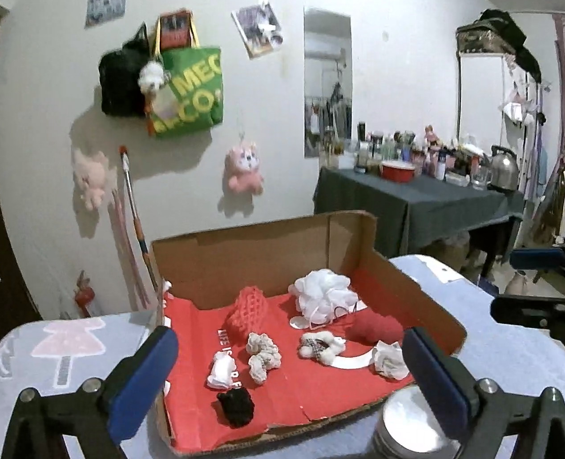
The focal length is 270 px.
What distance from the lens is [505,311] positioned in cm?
11.6

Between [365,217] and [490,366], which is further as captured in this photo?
[365,217]

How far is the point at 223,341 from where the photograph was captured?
14.35 inches

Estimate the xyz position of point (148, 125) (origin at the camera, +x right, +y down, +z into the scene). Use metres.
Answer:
(-0.545, -0.435, 0.965)

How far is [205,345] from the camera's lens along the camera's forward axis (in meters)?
0.353

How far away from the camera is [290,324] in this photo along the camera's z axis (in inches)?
15.58

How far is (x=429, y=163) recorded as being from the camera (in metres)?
1.368

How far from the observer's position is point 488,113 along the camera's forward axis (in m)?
1.402

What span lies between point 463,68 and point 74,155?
2.570 m

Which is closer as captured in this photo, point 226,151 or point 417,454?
point 417,454

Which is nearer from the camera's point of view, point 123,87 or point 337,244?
point 337,244

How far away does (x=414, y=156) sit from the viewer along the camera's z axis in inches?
50.31

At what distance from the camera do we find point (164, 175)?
1.211 m

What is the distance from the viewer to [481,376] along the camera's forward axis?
0.855 feet

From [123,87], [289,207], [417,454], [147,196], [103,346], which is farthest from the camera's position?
[289,207]

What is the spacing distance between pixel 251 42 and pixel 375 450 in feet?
4.826

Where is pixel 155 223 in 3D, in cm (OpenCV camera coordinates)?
(-63.8, -3.8, 127.4)

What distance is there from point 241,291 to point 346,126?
1322mm

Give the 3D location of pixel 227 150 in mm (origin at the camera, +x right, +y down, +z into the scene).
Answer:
(-269, -391, 1282)

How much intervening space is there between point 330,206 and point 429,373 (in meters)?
1.362

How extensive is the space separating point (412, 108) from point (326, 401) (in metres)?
1.816

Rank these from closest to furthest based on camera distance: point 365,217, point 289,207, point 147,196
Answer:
point 365,217
point 147,196
point 289,207

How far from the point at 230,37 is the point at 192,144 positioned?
571 millimetres
